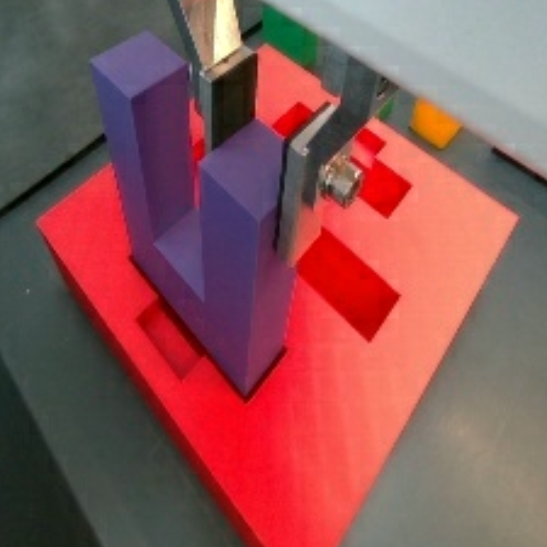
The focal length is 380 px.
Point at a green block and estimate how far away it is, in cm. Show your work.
Pixel: (280, 32)
Opposite edges: (262, 18), (314, 54)
Span in the image = sqrt((314 - 262)^2 + (54 - 18)^2) = 63 px
Physical span ≈ 6.7 cm
Distance = focal length * physical span / span in the image = 380 * 6.7 / 63 = 40.4 cm
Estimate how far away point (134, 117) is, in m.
0.165
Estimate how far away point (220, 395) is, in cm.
19.9
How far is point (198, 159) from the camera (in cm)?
29.8
